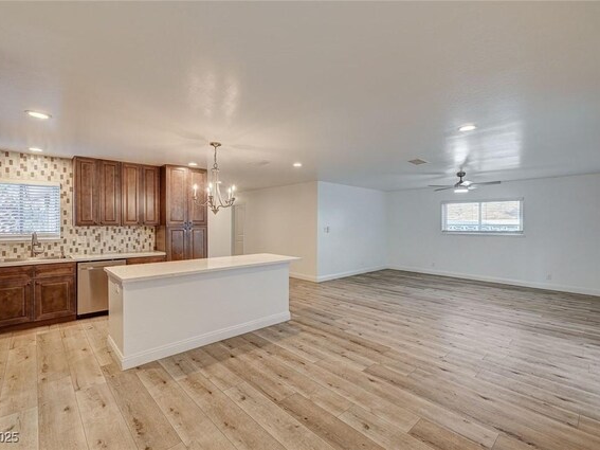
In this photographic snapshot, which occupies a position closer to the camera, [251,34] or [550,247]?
[251,34]

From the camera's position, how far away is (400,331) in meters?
3.93

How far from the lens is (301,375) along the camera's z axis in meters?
2.80

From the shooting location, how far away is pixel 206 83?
2182mm

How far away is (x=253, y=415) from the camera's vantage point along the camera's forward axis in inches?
87.3

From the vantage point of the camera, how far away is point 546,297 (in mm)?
5829

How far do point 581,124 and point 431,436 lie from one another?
3.27 m

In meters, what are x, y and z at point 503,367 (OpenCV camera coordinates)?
(2.03, 1.43, 3.00)

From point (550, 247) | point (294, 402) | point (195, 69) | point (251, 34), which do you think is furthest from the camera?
point (550, 247)

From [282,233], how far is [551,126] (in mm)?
5810

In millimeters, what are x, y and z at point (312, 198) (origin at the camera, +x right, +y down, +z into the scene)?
(293, -627, 7038)

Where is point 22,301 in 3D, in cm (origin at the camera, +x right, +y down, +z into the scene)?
(-367, 100, 390)

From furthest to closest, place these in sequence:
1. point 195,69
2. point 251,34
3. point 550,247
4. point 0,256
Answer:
1. point 550,247
2. point 0,256
3. point 195,69
4. point 251,34

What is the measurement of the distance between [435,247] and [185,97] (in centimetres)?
760

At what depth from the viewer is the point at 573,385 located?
8.78ft

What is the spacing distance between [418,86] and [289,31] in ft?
3.74

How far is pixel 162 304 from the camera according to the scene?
10.3ft

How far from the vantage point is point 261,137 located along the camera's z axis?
352cm

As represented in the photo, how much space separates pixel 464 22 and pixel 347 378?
277 centimetres

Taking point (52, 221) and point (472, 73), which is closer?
point (472, 73)

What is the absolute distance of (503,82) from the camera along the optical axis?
2164 mm

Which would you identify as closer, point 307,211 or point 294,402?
point 294,402

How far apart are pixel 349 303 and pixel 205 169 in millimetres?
3588
